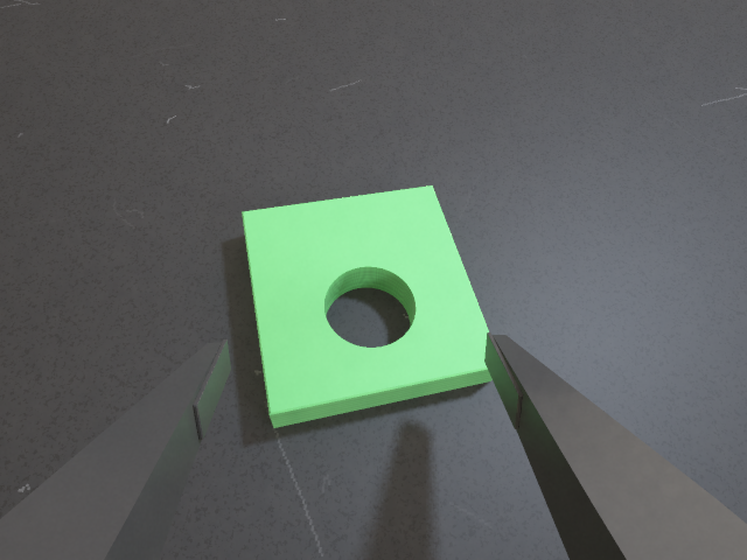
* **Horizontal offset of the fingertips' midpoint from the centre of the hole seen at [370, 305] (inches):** 0.9
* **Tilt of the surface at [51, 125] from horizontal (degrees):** 0
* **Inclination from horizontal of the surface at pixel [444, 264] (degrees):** 0
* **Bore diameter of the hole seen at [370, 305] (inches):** 1.1
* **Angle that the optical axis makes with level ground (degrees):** 58
